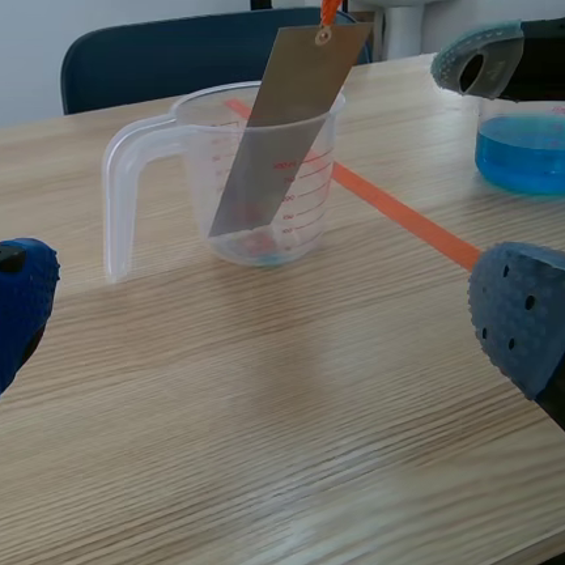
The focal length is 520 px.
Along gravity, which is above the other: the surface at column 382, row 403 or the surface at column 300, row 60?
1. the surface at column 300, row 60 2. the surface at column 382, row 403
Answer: 1
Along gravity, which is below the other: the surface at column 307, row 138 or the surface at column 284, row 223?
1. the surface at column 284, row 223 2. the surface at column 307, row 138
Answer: 1
